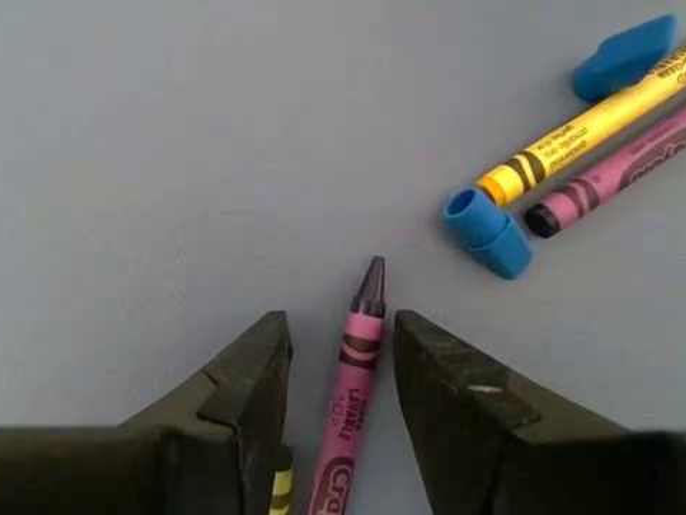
Does moving the pink crayon at (359, 355) a short way to the left in the image take it farther from the yellow crayon at (555, 150)?
Options: yes | no
-> yes
Sweeping your gaze down the frame from its upper edge, which would you notice first, the blue cap at (486, 229) or the pink crayon at (359, 355)?
Options: the pink crayon | the blue cap
-> the blue cap
Would the NumPy slice img[:, img.shape[1] // 2:] include the yellow crayon at (555, 150)?
Options: yes | no
-> yes
Would the purple crayon at (590, 190) be in the half of this photo touching the neighbouring image if the neighbour went on the right?
Options: yes | no
-> yes
